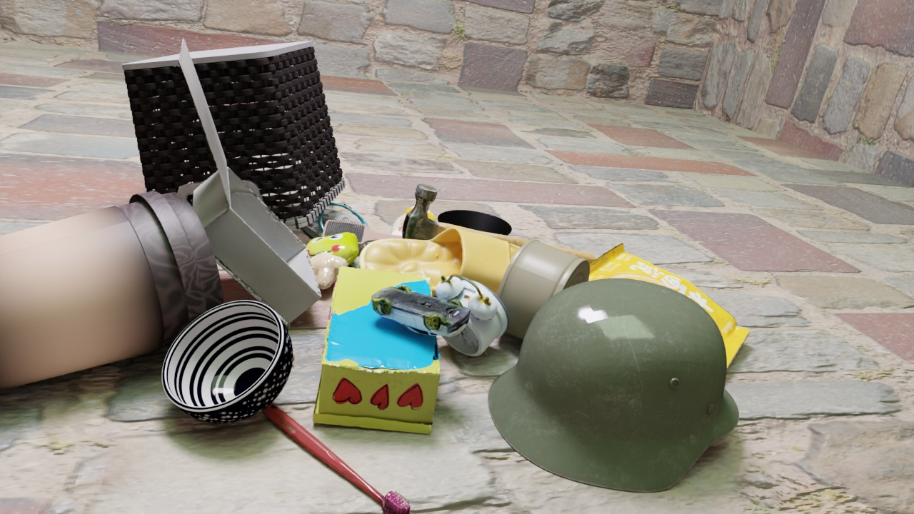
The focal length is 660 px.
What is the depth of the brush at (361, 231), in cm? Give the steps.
Opposite edges: (325, 221), (399, 237)
Real span across the line of sight ≈ 11.3 cm
Span in pixels = √((399 - 325)² + (237 - 221)²) = 76 px
Distance from the camera = focal length × real span / span in pixels = 660 × 11.3 / 76 = 98.1 cm
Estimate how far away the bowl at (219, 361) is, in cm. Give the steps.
Opposite edges: (163, 361), (293, 361)
Real span across the line of sight ≈ 12.5 cm
Span in pixels = 293 - 163 = 130 px
Distance from the camera = focal length × real span / span in pixels = 660 × 12.5 / 130 = 63.5 cm
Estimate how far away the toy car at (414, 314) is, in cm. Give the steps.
Opposite edges: (371, 296), (465, 326)
Real span across the line of sight ≈ 10.3 cm
Span in pixels = √((465 - 371)² + (326 - 296)²) = 99 px
Distance from the camera = focal length × real span / span in pixels = 660 × 10.3 / 99 = 68.7 cm
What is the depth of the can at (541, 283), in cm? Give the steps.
Opposite edges: (506, 331), (587, 259)
Real span across the line of sight ≈ 13.7 cm
Span in pixels = √((587 - 506)² + (331 - 259)²) = 108 px
Distance from the camera = focal length × real span / span in pixels = 660 × 13.7 / 108 = 83.7 cm
